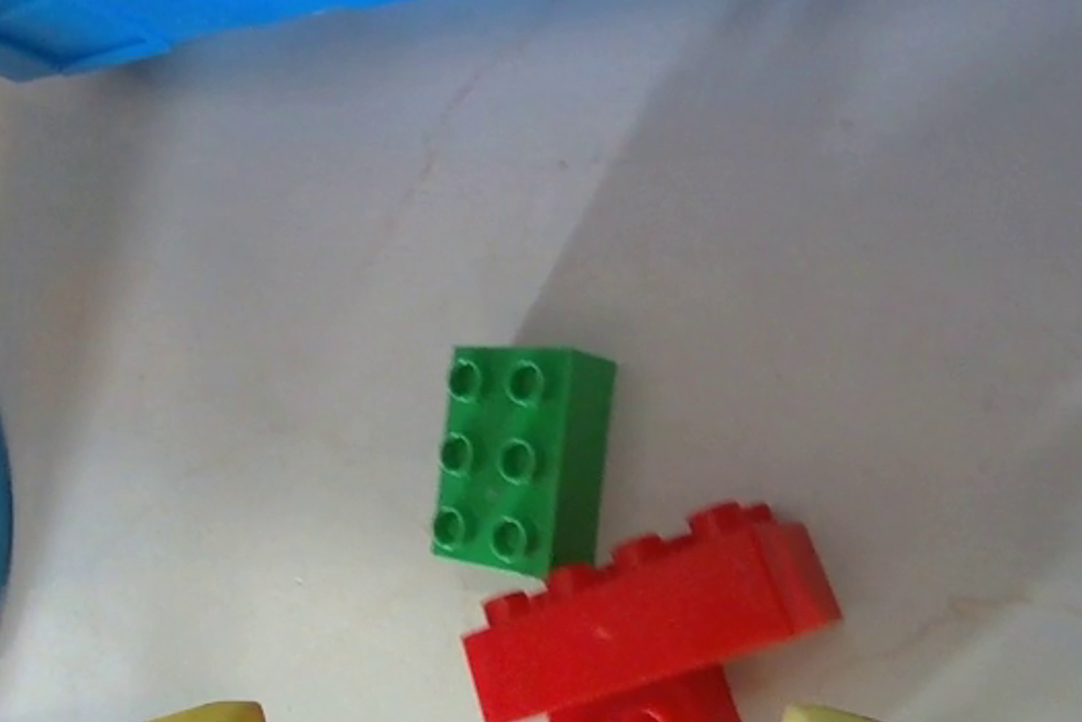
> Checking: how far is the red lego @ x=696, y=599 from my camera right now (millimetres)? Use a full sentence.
The camera sees the red lego @ x=696, y=599 at a depth of 132 millimeters.
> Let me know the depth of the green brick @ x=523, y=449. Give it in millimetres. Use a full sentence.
Looking through the camera, the green brick @ x=523, y=449 is about 167 millimeters away.
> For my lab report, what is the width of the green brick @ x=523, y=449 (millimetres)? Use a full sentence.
The span of the green brick @ x=523, y=449 from edge to edge is 35 millimeters.
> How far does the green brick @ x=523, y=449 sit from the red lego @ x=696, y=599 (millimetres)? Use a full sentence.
The distance from the red lego @ x=696, y=599 to the green brick @ x=523, y=449 is 51 millimeters.
